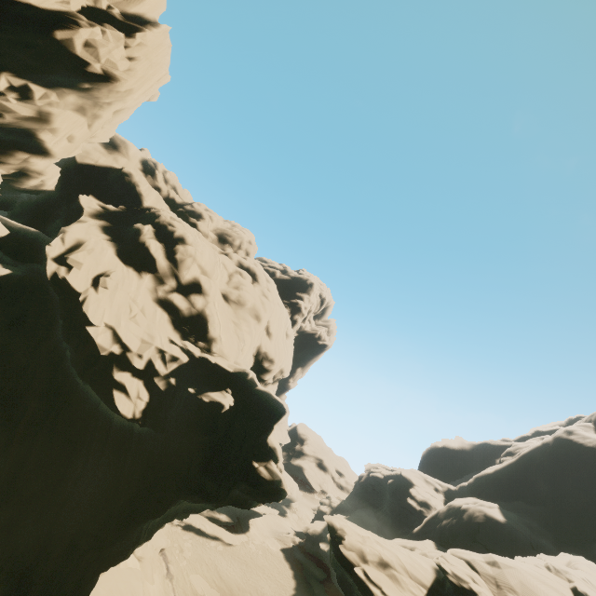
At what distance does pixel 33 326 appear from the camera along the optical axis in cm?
1659

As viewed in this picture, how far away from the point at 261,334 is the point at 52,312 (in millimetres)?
16695

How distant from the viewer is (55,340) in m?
17.2

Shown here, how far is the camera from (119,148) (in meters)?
38.7

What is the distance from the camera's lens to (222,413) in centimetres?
1755

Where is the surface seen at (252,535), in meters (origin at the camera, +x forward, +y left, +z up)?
(46.59, 7.06, -37.20)

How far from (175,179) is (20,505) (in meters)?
40.9

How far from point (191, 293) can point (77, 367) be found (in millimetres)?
10467

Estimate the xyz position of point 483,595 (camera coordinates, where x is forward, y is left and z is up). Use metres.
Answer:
(17.20, -10.73, -17.18)

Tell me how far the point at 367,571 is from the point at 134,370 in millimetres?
20129

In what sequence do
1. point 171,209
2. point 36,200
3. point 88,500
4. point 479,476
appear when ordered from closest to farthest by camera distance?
point 88,500, point 36,200, point 171,209, point 479,476

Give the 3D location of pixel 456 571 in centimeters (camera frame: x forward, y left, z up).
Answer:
(1878, -1001, -1723)

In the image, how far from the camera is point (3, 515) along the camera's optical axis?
13602 mm

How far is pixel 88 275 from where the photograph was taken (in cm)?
1919

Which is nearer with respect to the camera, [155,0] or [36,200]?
[155,0]

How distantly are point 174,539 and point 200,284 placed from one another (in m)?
35.0

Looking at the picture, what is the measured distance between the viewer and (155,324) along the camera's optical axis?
20406 mm

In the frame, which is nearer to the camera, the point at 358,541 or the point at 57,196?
the point at 358,541

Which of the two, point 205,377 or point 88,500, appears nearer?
point 88,500

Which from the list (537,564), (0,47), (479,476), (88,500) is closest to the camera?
(88,500)

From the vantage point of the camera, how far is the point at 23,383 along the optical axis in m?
15.3

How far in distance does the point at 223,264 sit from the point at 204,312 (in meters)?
9.50

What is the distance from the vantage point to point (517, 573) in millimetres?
19094
